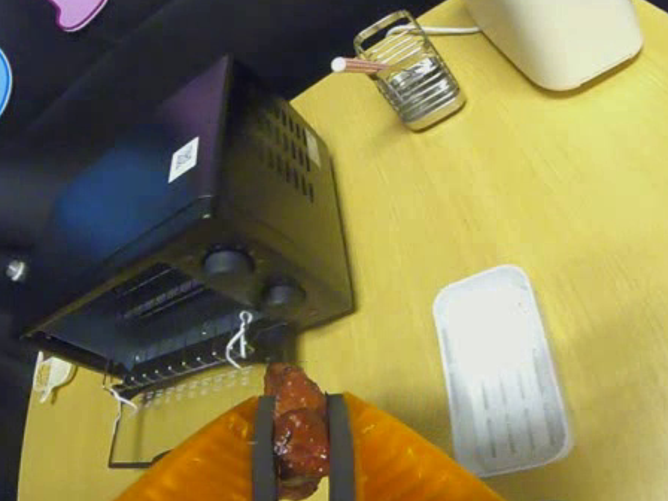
What's the camera's distance to the oven near 193,243?
[A] 70.5 cm
[B] 32.5 cm
[C] 153.0 cm
B
What's the camera's distance to point 482,369?
[A] 63.7 cm
[B] 275.3 cm
[C] 132.5 cm
[D] 30.7 cm
D
What's the camera's distance to point 424,267?
[A] 63.0 cm
[B] 42.0 cm
B
What's the camera's distance to point 595,318?
[A] 30.2 cm
[B] 19.0 cm
A
What's the camera's distance to point 480,313?
[A] 68.0 cm
[B] 33.1 cm
B
What's the camera's distance to point 76,395?
[A] 66.1 cm
[B] 44.1 cm
[C] 148.3 cm
[D] 99.0 cm
A
